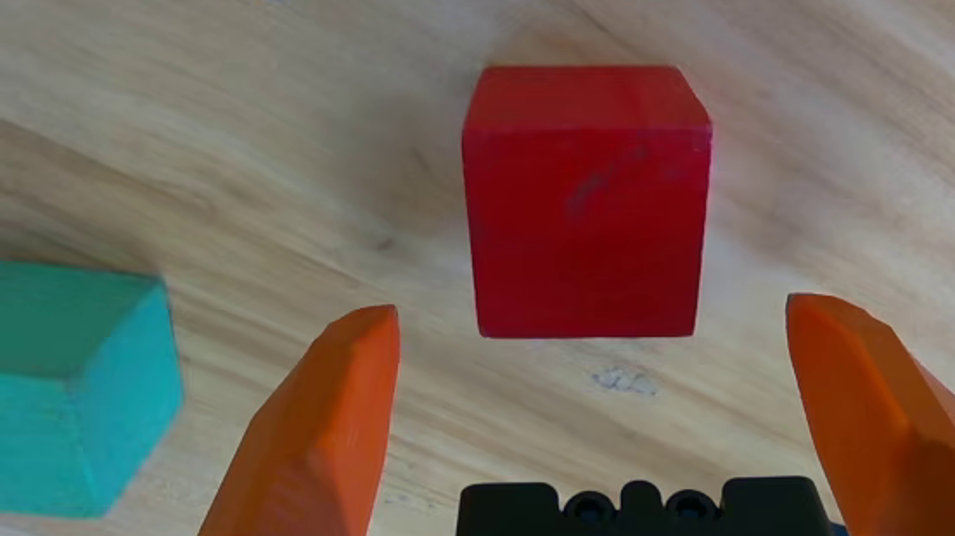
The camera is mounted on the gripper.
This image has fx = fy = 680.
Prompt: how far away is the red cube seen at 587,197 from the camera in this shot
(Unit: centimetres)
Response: 11.1cm

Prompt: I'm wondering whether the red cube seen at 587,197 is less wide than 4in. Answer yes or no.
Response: yes

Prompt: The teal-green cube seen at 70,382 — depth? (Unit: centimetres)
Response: 13.4cm

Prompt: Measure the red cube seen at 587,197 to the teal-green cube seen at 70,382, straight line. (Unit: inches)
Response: 4.3in

